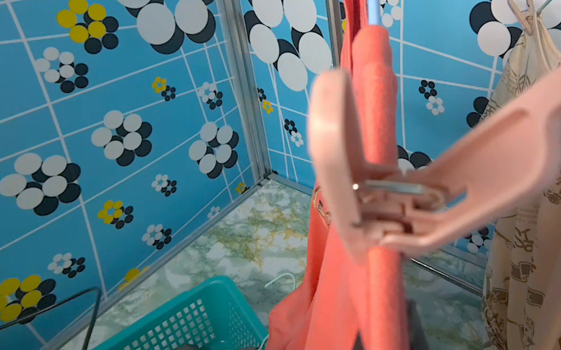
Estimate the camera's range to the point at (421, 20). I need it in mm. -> 611 mm.
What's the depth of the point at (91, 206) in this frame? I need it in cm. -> Approximately 88.5 cm.
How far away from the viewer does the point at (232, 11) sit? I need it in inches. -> 35.7 in, roughly.
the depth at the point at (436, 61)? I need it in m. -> 0.628 m, roughly.
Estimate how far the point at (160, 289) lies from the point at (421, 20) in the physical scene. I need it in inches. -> Approximately 27.6 in.
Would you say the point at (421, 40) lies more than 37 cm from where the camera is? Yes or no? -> yes
